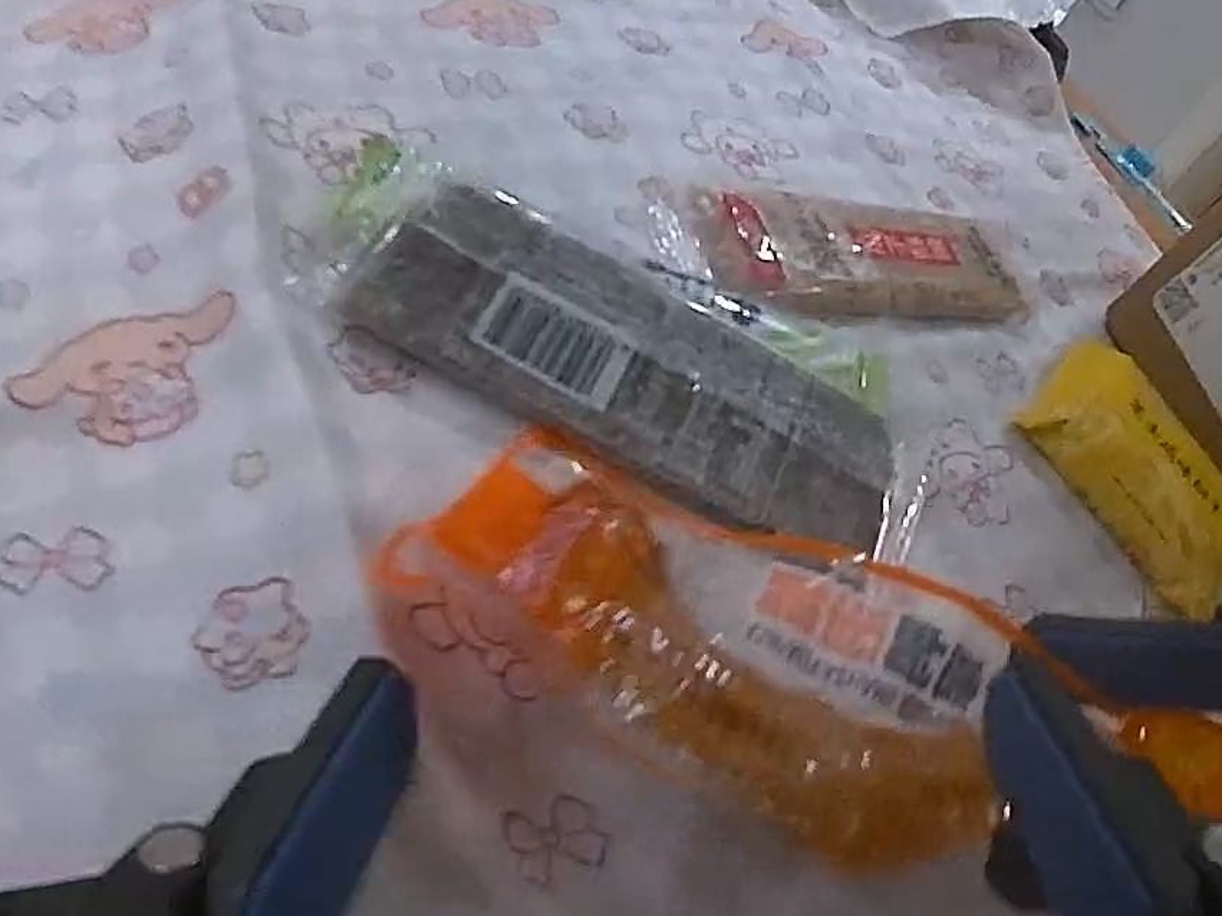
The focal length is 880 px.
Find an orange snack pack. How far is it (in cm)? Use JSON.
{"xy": [776, 679], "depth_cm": 15.2}
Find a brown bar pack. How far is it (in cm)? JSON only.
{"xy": [863, 272], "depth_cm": 25.2}
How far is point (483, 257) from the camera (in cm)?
17.8
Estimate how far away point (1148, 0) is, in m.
1.467
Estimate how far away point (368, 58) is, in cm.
22.6
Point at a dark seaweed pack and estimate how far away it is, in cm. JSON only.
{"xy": [618, 366], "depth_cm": 18.0}
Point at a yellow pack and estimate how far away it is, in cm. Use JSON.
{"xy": [1135, 467], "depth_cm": 25.0}
